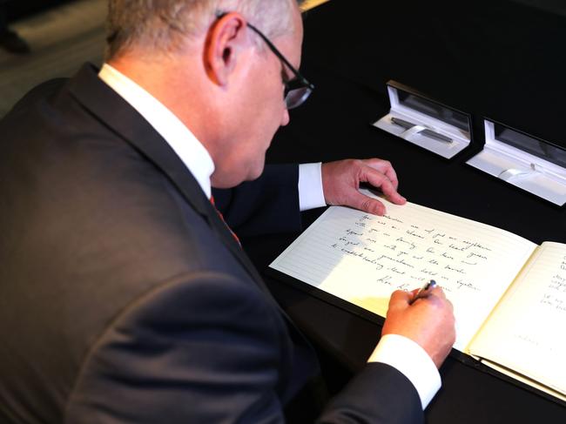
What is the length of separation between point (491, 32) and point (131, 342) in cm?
151

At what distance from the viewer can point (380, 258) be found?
43.4 inches

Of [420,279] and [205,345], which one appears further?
[420,279]

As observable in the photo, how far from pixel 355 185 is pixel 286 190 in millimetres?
140

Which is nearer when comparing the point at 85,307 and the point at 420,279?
the point at 85,307

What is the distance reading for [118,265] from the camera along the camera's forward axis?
2.25ft

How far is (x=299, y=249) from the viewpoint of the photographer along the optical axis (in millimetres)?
1151

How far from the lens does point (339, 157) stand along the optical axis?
1.40 metres

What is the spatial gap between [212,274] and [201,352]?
90 millimetres

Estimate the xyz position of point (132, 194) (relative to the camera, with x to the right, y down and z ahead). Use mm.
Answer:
(-181, -21, 748)

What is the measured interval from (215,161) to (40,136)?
0.80 feet

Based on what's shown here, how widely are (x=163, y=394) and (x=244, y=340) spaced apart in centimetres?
12

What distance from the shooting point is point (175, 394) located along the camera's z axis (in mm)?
681

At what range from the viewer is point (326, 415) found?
2.82 feet

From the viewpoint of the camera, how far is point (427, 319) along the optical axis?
3.05 feet

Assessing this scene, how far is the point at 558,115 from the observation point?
140 centimetres

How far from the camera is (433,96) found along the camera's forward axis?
1.49m

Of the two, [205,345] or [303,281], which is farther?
[303,281]

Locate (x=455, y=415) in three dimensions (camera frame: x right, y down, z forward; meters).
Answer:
(0.24, 0.29, 0.87)

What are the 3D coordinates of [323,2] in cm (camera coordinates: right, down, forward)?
(13, -69, 205)

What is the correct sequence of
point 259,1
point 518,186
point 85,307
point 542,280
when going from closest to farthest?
point 85,307 < point 259,1 < point 542,280 < point 518,186

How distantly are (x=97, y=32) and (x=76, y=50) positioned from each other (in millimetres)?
257

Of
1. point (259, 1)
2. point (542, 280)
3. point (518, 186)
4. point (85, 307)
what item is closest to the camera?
point (85, 307)
